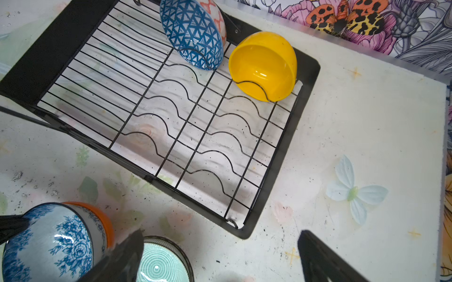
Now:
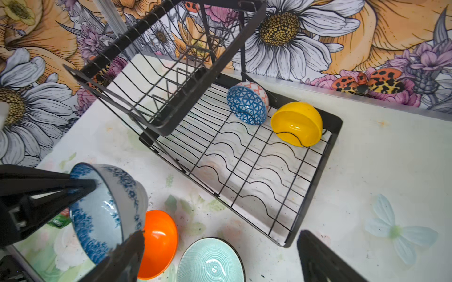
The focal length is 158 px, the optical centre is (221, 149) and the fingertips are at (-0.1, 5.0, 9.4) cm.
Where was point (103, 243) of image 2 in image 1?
out of view
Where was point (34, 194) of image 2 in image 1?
out of view
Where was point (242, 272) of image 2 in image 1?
[188, 275]
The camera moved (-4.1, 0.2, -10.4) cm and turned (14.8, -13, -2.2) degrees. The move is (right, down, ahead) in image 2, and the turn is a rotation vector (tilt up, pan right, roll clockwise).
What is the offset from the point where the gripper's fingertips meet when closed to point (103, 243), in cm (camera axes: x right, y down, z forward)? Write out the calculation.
In image 1: out of view, so can't triangulate
Depth by eye ≈ 21.2 cm
Right of the camera ≈ -15.8 cm
Down from the camera ≈ 11.8 cm
Offset = (right, down, depth) − fingertips = (-15.8, 11.8, 21.2) − (-0.1, 5.0, 9.4) = (-15.7, 6.8, 11.8) cm
Would the fingertips close on that exact spot? no
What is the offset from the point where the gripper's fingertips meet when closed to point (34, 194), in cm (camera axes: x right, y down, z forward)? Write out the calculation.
In image 1: out of view, so can't triangulate
Depth by eye ≈ 16.6 cm
Right of the camera ≈ -19.6 cm
Down from the camera ≈ 4.4 cm
Offset = (right, down, depth) − fingertips = (-19.6, 4.4, 16.6) − (-0.1, 5.0, 9.4) = (-19.5, -0.6, 7.2) cm
Would the fingertips close on that exact spot? no
